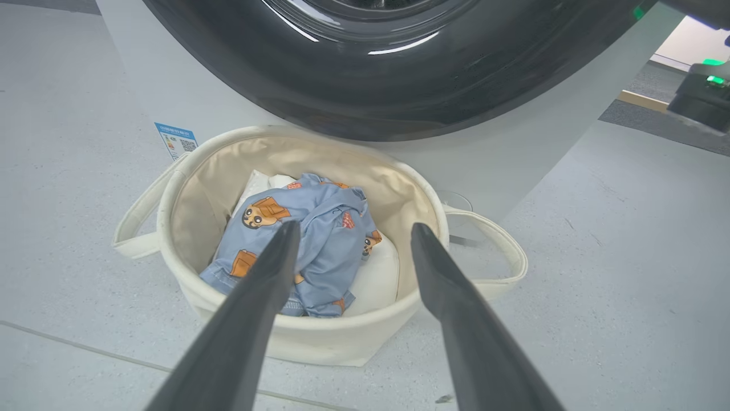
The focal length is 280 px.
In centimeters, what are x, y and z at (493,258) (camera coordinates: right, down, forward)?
(24.5, 11.1, 52.4)

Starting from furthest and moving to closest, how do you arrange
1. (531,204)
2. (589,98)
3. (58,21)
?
(58,21) > (531,204) > (589,98)

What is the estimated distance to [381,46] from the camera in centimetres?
29.1

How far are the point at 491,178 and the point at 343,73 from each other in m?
0.247

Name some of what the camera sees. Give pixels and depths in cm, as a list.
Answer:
- blue label (177,139): 46.1 cm
- washing machine door (399,97): 29.1 cm
- white washing machine (502,166): 37.6 cm
- clothes (325,239): 29.1 cm

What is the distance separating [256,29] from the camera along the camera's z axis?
11.31 inches

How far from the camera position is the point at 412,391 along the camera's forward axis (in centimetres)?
38.2

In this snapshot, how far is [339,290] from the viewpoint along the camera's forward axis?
311 mm

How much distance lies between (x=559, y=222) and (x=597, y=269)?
0.115 meters

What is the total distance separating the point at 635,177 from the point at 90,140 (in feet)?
4.470

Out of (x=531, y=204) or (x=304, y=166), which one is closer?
(x=304, y=166)

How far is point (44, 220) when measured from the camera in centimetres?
46.9

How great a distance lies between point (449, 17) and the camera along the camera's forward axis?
26.9 cm

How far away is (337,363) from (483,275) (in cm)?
29.3

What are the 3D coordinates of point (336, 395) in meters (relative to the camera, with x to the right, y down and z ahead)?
(-0.032, 0.260, 0.369)

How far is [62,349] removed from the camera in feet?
1.174

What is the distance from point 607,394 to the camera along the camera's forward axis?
40.6 centimetres

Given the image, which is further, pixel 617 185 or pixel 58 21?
pixel 58 21
